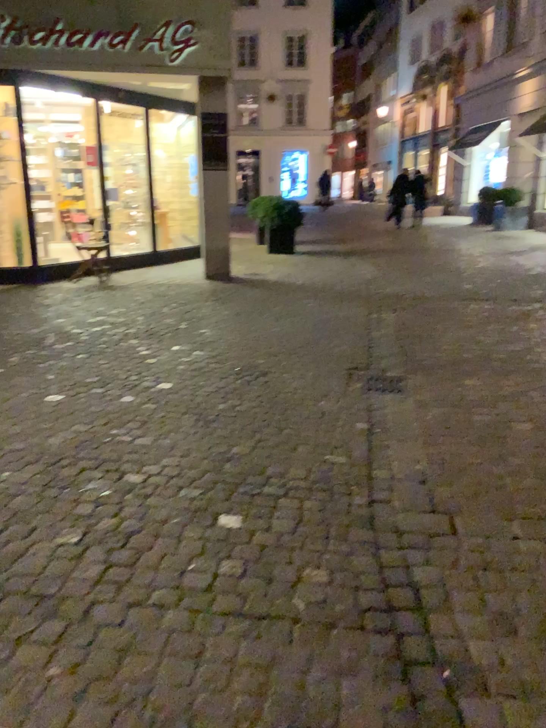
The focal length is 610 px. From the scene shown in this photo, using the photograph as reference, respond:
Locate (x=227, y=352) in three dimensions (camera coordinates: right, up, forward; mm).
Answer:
(-345, 26, 4727)

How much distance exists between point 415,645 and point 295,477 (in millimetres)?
1100

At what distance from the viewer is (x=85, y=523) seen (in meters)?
2.38

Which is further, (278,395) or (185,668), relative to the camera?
(278,395)

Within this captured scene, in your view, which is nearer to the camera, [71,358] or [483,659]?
[483,659]

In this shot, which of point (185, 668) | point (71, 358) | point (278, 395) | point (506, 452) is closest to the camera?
point (185, 668)

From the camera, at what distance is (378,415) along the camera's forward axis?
3.60 m

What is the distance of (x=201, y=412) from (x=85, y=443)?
0.73 metres

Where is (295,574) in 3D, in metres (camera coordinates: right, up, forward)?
(0.08, -0.77, 2.13)

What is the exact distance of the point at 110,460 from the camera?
290 centimetres

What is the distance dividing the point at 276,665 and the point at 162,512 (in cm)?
92

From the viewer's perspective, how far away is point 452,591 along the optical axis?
2.06 meters

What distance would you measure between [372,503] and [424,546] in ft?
1.15

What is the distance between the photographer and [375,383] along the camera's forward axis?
4.13 m

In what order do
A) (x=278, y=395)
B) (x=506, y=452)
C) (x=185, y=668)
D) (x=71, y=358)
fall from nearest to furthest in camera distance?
(x=185, y=668)
(x=506, y=452)
(x=278, y=395)
(x=71, y=358)

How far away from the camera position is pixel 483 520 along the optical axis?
8.16 feet

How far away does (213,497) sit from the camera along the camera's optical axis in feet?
8.59

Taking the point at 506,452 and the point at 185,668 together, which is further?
the point at 506,452

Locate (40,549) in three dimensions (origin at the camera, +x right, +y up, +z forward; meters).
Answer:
(-0.84, -0.70, 2.21)

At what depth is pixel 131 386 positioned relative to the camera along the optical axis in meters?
3.91

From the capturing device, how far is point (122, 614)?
1.90m

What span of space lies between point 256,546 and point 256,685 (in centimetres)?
66

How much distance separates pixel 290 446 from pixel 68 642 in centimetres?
159
